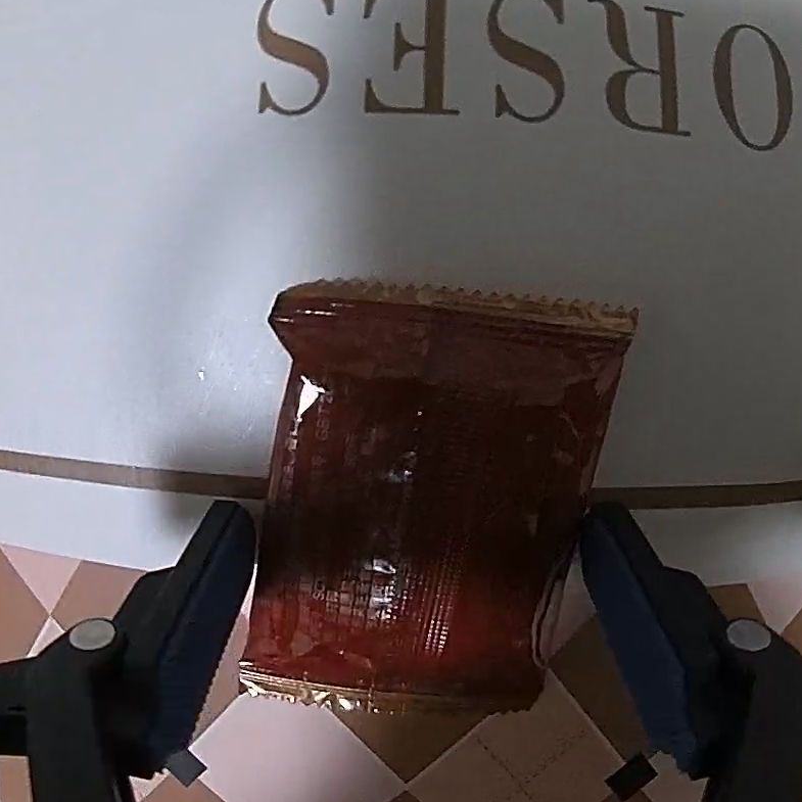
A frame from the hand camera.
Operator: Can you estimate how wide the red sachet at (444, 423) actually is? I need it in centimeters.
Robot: 6.0 cm
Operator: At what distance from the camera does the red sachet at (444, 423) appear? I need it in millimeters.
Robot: 113 mm
